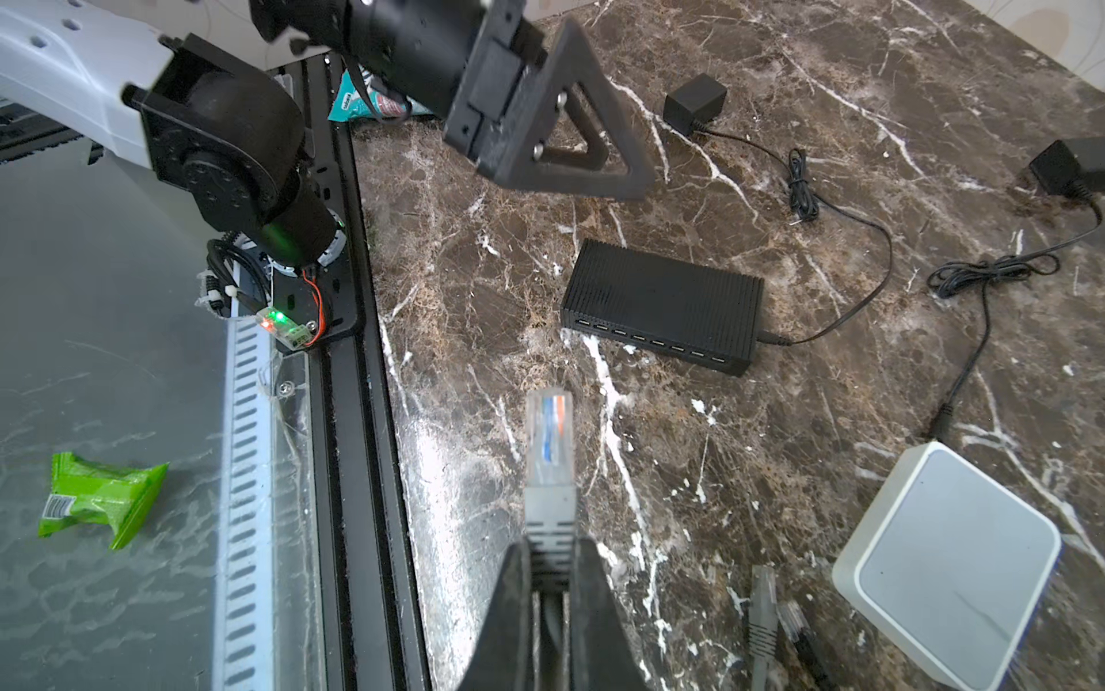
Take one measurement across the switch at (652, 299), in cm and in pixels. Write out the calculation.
Physical size ≈ 13.8 cm
Edges: (571, 276), (758, 330)
Size in pixels = √((758 - 571)² + (330 - 276)²) = 195 px
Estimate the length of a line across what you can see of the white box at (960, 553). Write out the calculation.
Physical size ≈ 10.7 cm
Edges: (901, 650), (1002, 486)
Size in pixels = √((1002 - 901)² + (650 - 486)²) = 193 px
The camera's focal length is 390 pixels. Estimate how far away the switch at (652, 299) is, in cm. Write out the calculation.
Depth = focal length × physical size / size in pixels = 390 × 13.8 / 195 = 27.6 cm
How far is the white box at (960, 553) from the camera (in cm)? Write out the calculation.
Depth = focal length × physical size / size in pixels = 390 × 10.7 / 193 = 21.6 cm
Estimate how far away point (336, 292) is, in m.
0.337
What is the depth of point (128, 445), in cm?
30.1
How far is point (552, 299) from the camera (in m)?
0.326
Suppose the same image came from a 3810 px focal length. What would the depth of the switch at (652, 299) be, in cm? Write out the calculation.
Depth = focal length × physical size / size in pixels = 3810 × 13.8 / 195 = 269.6 cm
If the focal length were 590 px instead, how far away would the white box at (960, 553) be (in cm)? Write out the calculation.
Depth = focal length × physical size / size in pixels = 590 × 10.7 / 193 = 32.7 cm
